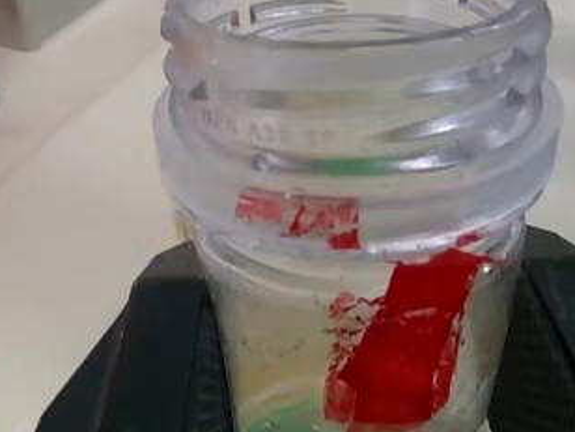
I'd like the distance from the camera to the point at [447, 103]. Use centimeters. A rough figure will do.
About 6 centimeters
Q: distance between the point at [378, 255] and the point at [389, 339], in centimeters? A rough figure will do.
About 1 centimeter
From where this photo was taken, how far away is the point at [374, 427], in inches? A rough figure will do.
About 3 inches
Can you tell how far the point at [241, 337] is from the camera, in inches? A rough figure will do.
About 3 inches
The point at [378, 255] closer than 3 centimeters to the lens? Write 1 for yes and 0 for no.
0
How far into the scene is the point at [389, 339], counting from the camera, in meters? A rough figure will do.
About 0.07 meters
